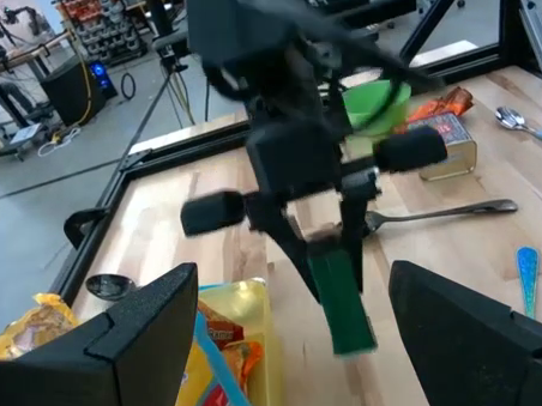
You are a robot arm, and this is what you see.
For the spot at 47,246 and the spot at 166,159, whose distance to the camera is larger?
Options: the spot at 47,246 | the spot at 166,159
the spot at 47,246
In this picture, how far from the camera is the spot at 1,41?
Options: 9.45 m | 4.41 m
4.41 m
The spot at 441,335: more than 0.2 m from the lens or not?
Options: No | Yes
No
